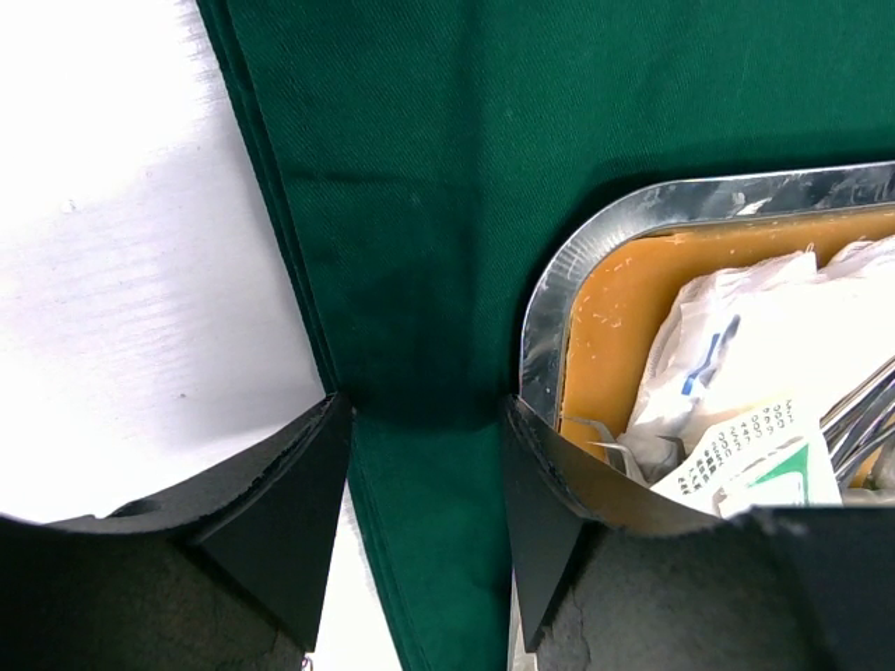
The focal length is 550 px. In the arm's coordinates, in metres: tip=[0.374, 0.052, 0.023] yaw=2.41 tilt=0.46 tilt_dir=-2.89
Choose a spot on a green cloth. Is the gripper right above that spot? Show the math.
Green cloth: pixel (434, 139)
Going straight down, the gripper lands at: (420, 390)
Gap right in the image ≈ 0.004 m
Gap up in the image ≈ 0.068 m
Image right, in the arm's axes = (cos(yaw), sin(yaw)) = (cos(2.41), sin(2.41)) = (-0.744, 0.668)
Image up, in the arm's axes = (-sin(yaw), cos(yaw)) = (-0.668, -0.744)
Move = gap right × image right + gap up × image up = 0.004 × (-0.744, 0.668) + 0.068 × (-0.668, -0.744) = (-0.048, -0.048) m
New position = tip + move = (0.374, 0.052) + (-0.048, -0.048) = (0.326, 0.004) m
Length of the move = √((-0.048)² + (-0.048)²) = 0.068 m
Lined up (within 0.02 m)? 0.068 ≥ 0.02, so no
